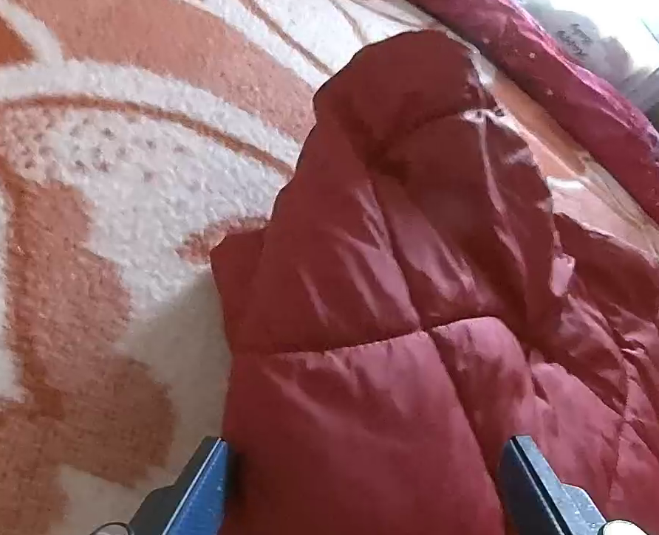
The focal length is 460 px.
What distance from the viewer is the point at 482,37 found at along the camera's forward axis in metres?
0.741

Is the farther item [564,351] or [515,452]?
[564,351]

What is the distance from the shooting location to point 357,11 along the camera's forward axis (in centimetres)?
54.9

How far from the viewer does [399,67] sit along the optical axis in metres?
0.202

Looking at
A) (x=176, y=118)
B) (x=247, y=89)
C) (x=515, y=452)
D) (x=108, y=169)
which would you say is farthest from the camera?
(x=247, y=89)

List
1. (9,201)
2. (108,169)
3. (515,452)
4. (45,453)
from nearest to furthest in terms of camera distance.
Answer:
(515,452)
(45,453)
(9,201)
(108,169)

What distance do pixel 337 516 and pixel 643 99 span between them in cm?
174.8

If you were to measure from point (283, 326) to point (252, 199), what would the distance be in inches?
5.91

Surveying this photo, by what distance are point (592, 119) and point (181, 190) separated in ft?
2.977

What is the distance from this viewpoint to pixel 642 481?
167 millimetres

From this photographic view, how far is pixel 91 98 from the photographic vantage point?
24.7cm

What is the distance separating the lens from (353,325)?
5.50 inches

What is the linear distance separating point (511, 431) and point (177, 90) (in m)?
0.289

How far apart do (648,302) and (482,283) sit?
0.614ft

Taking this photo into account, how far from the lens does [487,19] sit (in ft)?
2.375

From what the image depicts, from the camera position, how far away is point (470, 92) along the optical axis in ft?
0.666

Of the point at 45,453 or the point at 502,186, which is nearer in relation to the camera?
the point at 45,453

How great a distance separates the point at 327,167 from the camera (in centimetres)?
18.1

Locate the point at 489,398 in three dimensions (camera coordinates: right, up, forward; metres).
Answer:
(0.054, -0.044, 0.143)

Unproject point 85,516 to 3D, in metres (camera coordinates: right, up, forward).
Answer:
(-0.098, -0.092, 0.139)

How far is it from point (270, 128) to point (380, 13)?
1.320 ft

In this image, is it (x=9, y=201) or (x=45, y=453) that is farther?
(x=9, y=201)

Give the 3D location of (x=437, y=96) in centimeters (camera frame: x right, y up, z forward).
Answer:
(4.9, 8.1, 19.9)
